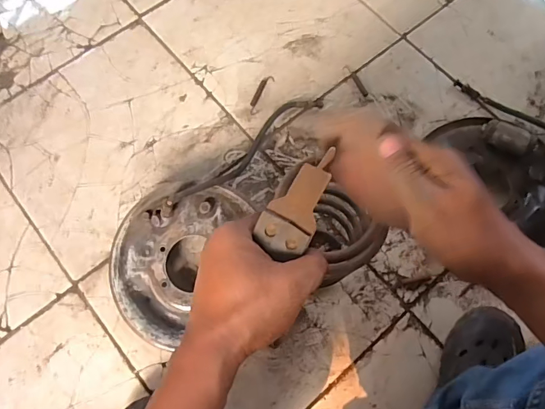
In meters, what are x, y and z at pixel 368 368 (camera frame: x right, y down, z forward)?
(0.157, 0.267, 0.667)

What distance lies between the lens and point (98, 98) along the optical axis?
84.1cm

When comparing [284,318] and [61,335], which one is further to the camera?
[61,335]

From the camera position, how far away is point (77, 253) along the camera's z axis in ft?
2.452

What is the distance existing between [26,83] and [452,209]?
89.2cm

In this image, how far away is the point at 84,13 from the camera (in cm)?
89.9

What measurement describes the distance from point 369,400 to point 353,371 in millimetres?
49

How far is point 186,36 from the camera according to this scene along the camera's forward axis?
875mm

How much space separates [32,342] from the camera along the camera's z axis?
708mm

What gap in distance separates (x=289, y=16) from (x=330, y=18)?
0.088 metres

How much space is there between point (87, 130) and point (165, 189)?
0.239 meters

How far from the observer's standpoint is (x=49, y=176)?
0.797m

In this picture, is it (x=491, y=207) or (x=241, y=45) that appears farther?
(x=241, y=45)

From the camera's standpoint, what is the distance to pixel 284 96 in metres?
0.828

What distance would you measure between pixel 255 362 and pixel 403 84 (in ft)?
1.959

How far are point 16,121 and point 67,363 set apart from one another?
47.0 cm

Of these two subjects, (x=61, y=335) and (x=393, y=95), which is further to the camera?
(x=393, y=95)

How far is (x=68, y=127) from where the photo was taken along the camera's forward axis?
2.712 feet

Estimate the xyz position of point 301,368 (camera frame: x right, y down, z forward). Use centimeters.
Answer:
(4.8, 26.5, 66.9)

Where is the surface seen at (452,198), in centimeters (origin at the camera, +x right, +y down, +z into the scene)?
(11.0, -0.4, 24.7)

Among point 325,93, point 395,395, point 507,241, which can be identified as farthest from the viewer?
point 325,93

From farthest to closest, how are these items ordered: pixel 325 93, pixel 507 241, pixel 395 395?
pixel 325 93 > pixel 395 395 > pixel 507 241

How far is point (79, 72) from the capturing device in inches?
33.95
